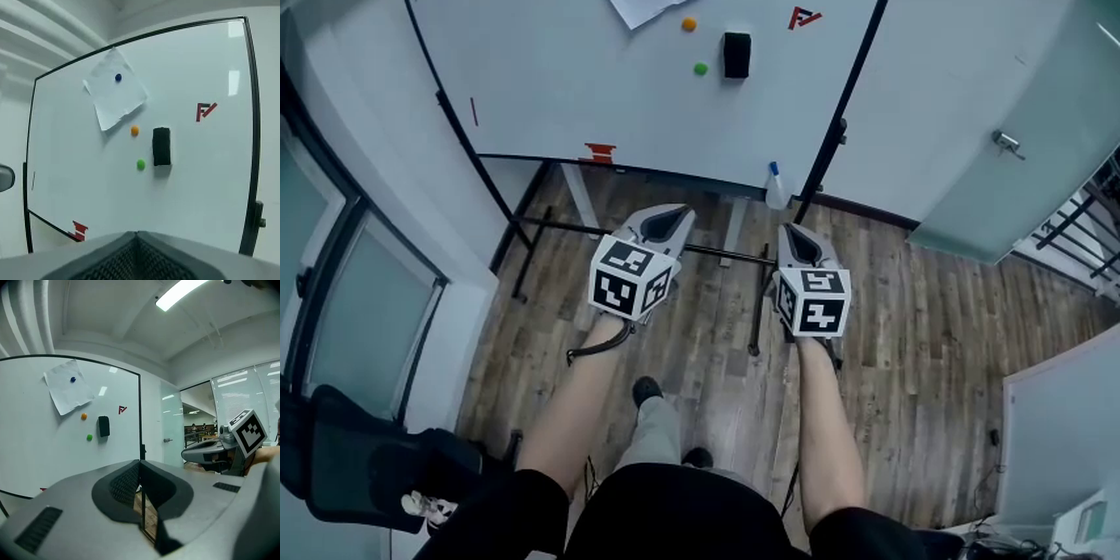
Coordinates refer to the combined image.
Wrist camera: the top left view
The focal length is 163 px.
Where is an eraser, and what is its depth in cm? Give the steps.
Position in the image: (162, 148)
Edges: (160, 127), (162, 165)
Apparent size = √((162 − 160)² + (165 − 127)²) = 38 px
Physical size ≈ 11.4 cm
Depth = focal length × physical size / apparent size = 163 × 11.4 / 38 = 48.9 cm
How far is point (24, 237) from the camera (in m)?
1.080
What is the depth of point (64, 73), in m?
0.808
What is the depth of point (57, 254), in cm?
6.9
